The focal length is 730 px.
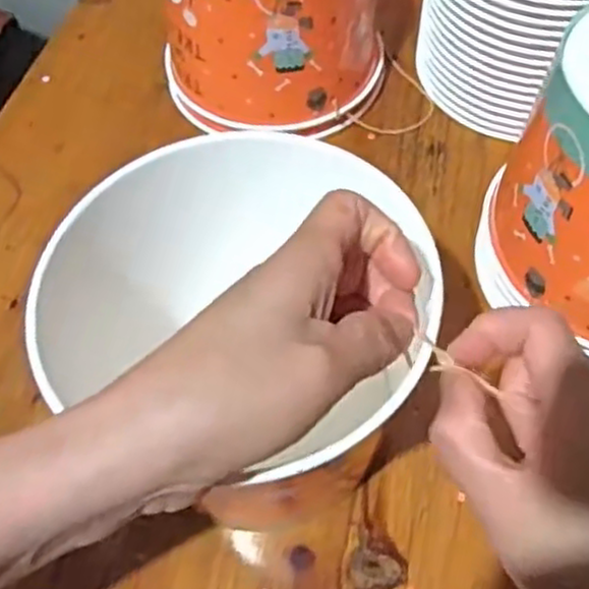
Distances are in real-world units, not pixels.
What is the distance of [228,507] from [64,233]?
16.7 cm

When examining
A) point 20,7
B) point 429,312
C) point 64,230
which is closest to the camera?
point 429,312

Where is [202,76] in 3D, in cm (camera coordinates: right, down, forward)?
(-6.2, -14.9, 49.7)

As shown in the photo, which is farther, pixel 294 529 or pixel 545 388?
pixel 294 529

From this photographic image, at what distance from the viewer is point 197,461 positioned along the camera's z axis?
0.226 metres

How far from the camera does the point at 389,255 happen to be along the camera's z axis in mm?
276

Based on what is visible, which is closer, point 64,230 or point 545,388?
point 545,388

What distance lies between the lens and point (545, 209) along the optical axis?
1.169 feet

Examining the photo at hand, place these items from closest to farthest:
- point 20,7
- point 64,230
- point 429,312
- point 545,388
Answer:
point 545,388
point 429,312
point 64,230
point 20,7

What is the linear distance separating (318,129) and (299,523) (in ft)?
0.862

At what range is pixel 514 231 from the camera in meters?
0.393

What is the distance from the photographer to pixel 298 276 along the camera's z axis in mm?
244

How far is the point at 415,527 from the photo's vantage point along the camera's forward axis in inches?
15.17

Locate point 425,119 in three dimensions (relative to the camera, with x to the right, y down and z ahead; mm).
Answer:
(98, -132, 530)

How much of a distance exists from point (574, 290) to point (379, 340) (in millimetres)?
162

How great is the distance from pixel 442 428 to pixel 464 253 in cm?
21.8

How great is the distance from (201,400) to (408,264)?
9.6 cm

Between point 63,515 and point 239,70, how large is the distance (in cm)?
32.7

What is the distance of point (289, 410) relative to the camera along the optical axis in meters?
0.229

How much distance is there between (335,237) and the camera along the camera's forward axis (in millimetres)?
256

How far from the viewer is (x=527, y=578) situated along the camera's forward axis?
25.3 cm

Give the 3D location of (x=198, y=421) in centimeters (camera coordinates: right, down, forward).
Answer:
(-2.7, 3.6, 22.4)
